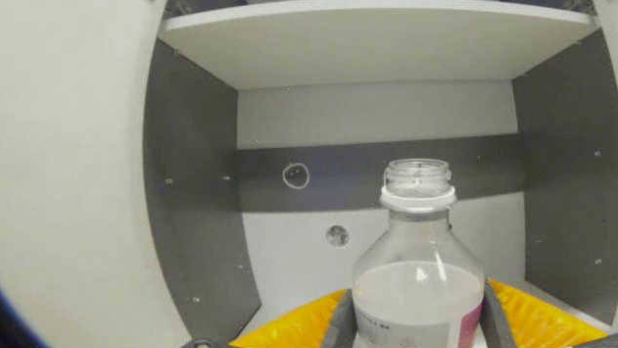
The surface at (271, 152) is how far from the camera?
The depth is 51.6 centimetres.
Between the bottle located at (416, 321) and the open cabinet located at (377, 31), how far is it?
Close to 30.4 centimetres.
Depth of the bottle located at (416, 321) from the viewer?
It's about 11.0 centimetres away.
